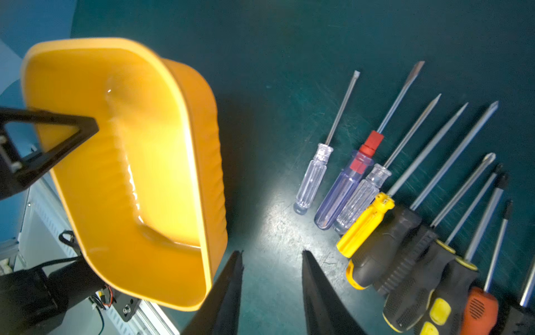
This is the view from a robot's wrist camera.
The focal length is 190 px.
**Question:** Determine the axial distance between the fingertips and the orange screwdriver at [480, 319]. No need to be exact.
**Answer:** Approximately 2 cm

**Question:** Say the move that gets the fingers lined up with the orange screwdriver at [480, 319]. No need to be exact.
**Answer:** 17 cm to the right / 9 cm down

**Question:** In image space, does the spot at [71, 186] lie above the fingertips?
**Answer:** Yes

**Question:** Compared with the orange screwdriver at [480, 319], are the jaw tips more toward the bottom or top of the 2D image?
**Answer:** Top

